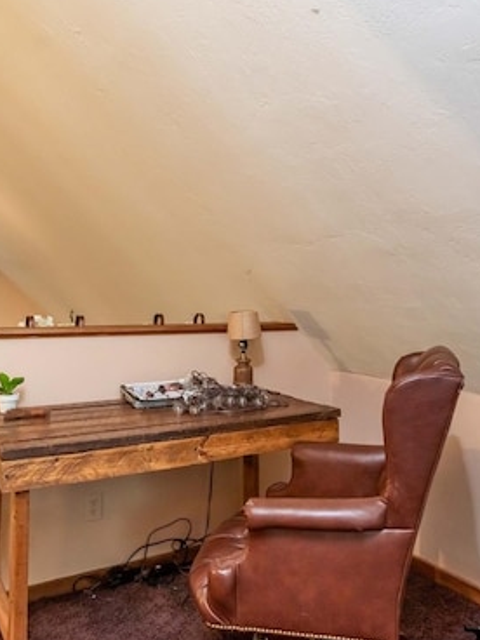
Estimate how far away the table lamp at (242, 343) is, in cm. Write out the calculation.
Opposite edges: (244, 309), (244, 386)
Actual span ≈ 35.6 cm
Span in the image = 386 − 309 = 77 px
Focal length ≈ 560 px
Distance from the camera = focal length × actual span / span in the image = 560 × 35.6 / 77 = 258.9 cm
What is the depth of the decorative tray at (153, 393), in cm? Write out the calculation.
Opposite edges: (121, 396), (185, 391)
Actual span ≈ 26.4 cm
Span in the image = √((185 − 121)² + (396 − 391)²) = 64 px
Distance from the camera = focal length × actual span / span in the image = 560 × 26.4 / 64 = 231.0 cm
